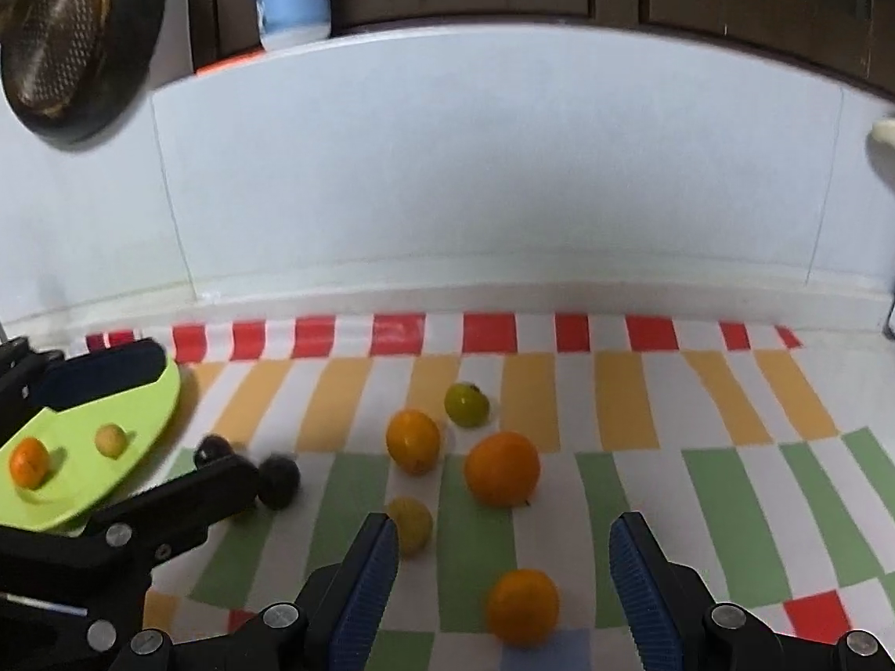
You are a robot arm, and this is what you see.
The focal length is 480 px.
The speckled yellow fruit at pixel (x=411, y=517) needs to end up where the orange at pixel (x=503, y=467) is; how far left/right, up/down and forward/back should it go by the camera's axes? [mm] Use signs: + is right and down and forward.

(45, -23, 14)

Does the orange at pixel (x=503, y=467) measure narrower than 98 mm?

Yep.

